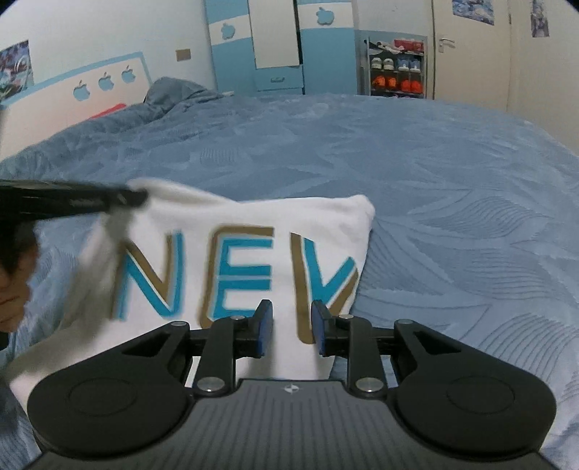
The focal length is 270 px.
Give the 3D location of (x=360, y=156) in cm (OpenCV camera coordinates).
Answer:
(11.7, -15.4, 44.4)

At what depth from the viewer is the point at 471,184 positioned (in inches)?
13.03

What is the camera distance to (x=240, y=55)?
163.8 centimetres

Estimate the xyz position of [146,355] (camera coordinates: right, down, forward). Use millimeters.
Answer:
(-47, 35, 74)

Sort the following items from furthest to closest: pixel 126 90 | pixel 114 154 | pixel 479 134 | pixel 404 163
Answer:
pixel 126 90
pixel 114 154
pixel 479 134
pixel 404 163

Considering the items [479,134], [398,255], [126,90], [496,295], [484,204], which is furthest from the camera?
[126,90]

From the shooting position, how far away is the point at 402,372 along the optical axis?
2.91 inches

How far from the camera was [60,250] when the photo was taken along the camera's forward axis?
1.062 feet

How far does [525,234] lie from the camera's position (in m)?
0.23

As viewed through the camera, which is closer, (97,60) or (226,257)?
(226,257)

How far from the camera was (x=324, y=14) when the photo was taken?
131.1 cm

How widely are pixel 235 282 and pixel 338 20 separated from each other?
1.92 meters

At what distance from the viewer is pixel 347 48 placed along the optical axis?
1.44 m

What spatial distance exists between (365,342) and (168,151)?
67.3 cm

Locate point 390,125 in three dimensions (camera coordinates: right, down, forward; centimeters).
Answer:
(23.5, -28.7, 58.0)

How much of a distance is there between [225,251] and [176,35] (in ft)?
6.33

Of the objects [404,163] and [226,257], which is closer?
[226,257]

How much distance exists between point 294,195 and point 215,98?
94.1cm

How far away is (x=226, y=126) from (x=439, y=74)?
1.97m

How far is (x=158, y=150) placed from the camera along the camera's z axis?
0.62 m

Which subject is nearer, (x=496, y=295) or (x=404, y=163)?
(x=496, y=295)

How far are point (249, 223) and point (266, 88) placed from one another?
6.318 ft

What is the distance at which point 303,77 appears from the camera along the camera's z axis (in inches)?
64.76
